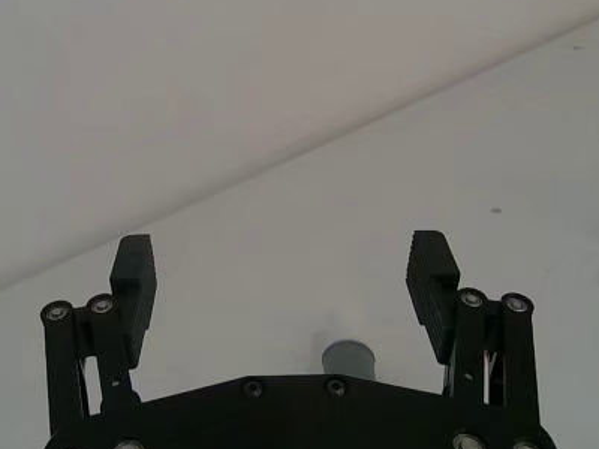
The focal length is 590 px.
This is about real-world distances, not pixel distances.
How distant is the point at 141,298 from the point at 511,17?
504 millimetres

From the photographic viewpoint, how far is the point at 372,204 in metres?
0.420

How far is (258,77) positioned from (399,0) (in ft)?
0.444

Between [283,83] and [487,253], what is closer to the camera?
[487,253]

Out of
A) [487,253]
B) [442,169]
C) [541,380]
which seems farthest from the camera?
[442,169]

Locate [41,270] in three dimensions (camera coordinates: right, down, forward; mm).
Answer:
(-199, 35, 445)

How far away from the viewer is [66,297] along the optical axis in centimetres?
41.1

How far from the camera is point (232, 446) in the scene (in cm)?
10.4

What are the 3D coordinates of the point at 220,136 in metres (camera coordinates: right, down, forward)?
(-0.062, -0.069, 0.460)

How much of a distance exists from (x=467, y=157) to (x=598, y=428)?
0.230 m

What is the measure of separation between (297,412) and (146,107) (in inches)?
13.59

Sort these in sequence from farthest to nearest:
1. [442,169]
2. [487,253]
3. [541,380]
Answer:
1. [442,169]
2. [487,253]
3. [541,380]

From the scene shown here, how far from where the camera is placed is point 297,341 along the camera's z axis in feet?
1.086

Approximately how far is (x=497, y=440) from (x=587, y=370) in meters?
0.192

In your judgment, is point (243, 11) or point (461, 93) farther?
point (461, 93)

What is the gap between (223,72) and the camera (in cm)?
43.1

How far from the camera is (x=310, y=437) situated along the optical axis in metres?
0.106

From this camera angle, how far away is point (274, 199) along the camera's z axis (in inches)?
17.77

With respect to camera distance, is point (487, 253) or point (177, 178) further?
point (177, 178)

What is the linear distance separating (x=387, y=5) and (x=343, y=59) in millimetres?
56

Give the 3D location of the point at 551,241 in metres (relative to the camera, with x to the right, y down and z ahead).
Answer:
(0.143, 0.009, 0.346)

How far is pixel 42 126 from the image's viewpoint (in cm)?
38.6

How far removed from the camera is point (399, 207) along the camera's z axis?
1.344ft
